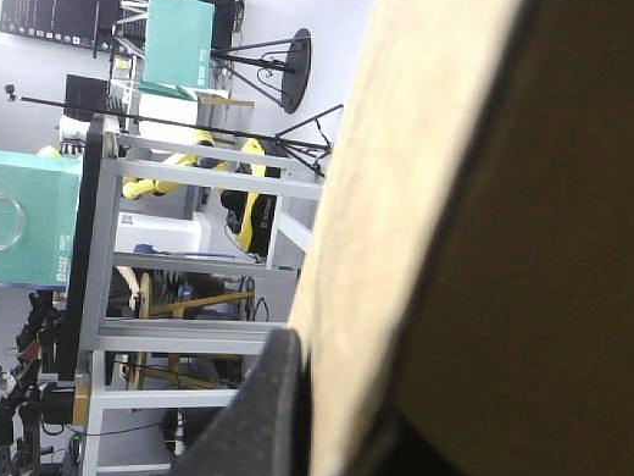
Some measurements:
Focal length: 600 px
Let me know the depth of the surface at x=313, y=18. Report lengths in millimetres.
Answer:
3209 millimetres
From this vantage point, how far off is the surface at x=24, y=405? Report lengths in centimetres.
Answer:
181.4 centimetres
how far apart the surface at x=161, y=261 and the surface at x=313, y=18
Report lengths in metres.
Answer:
1.524 metres
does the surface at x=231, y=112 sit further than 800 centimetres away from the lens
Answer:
no
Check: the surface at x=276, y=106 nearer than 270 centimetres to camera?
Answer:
no
